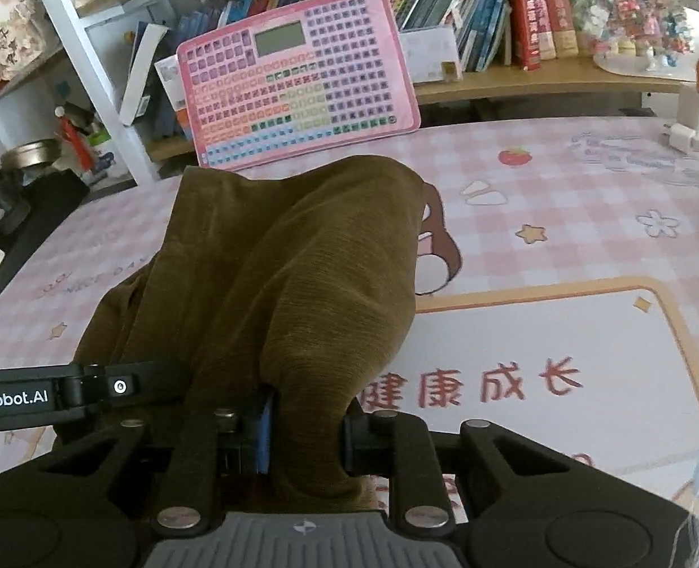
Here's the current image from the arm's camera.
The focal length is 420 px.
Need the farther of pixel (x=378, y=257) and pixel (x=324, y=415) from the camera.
pixel (x=378, y=257)
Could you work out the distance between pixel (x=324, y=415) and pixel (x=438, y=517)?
0.059 metres
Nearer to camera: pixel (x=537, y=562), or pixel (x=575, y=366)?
pixel (x=537, y=562)
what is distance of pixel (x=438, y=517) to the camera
0.057 metres
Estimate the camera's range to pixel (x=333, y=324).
0.126 metres
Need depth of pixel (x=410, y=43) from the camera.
0.503 metres
